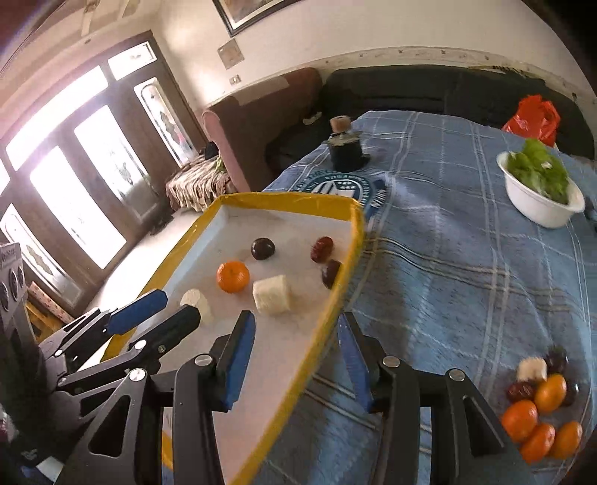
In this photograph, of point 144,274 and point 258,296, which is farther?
point 144,274

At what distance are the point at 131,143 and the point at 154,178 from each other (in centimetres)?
59.6

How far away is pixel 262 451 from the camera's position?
11.6 cm

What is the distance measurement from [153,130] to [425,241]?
10.523 ft

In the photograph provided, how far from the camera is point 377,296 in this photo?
0.203m

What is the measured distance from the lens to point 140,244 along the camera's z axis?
2364mm

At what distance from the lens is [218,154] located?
215.6cm

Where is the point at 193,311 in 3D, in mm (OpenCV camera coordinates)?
(-66, 35, 137)

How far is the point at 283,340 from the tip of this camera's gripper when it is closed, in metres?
0.084

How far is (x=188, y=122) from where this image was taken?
2.519 m

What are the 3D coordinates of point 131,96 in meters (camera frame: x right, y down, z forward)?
(-2.037, -1.997, 1.752)

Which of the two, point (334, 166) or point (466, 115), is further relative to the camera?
point (466, 115)

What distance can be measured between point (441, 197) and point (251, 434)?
0.337 m

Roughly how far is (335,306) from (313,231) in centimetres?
12.2

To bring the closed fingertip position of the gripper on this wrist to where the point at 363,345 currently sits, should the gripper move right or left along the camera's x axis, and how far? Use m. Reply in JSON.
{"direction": "right", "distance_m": 0.028}

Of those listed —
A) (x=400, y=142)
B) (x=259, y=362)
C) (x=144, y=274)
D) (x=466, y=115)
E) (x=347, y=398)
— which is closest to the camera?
(x=347, y=398)

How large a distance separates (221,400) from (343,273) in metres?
0.145

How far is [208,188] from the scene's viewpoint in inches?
64.85

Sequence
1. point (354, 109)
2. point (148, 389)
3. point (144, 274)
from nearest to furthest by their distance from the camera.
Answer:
point (148, 389) < point (354, 109) < point (144, 274)

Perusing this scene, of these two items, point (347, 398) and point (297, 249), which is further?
point (297, 249)

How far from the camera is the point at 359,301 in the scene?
8.16 inches

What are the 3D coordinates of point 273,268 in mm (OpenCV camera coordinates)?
(-24, 13, 263)

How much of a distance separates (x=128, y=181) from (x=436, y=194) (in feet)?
10.111

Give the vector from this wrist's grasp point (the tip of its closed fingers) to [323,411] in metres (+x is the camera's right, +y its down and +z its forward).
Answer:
(0.021, 0.085, 0.022)

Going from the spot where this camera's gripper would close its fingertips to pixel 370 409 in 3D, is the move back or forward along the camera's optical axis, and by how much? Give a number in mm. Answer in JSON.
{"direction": "back", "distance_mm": 66}

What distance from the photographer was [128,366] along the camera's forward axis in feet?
0.274

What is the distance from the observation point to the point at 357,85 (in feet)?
3.788
